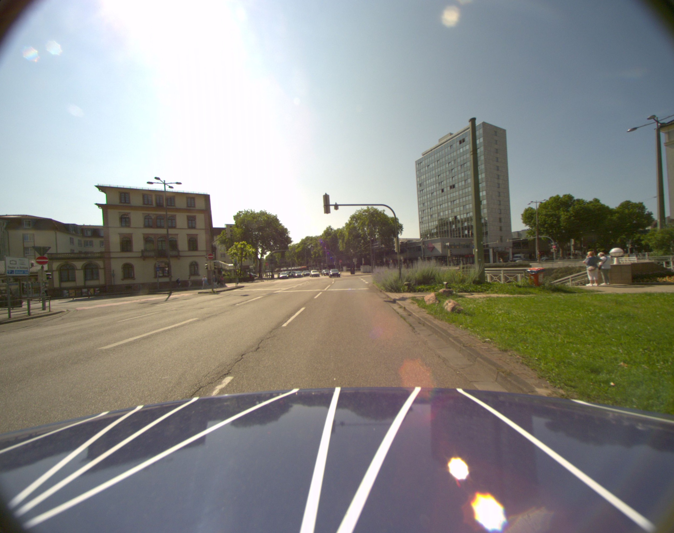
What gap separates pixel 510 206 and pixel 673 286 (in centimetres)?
8268

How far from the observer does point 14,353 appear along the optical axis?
5.92 m

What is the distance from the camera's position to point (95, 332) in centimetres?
782

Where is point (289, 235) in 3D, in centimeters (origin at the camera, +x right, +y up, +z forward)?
(-1379, 960, 6692)

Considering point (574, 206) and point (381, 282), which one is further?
point (574, 206)

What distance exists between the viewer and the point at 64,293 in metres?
33.8

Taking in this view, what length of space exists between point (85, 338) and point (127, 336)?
1444 mm

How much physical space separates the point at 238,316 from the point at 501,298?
10.0m

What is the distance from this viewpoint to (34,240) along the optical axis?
5134 cm

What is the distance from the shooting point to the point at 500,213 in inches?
2946

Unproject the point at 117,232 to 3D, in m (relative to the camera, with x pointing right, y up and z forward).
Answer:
(-33.43, 5.54, 35.77)

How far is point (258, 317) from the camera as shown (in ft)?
27.8

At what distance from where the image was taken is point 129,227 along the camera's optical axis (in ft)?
119

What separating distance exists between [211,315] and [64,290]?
1641 inches

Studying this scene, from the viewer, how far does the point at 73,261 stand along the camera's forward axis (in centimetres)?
3403

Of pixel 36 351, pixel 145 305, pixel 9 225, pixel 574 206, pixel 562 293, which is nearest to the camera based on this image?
pixel 36 351

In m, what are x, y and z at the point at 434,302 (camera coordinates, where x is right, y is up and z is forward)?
(3.19, -1.10, 7.82)

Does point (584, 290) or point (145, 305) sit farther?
point (145, 305)

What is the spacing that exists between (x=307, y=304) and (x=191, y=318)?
465cm

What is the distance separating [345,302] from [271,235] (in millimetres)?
56219

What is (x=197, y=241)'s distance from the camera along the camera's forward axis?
40.5m

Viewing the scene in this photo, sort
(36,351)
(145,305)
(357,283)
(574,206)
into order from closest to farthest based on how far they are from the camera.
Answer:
(36,351)
(145,305)
(357,283)
(574,206)

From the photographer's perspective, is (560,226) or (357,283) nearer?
(357,283)
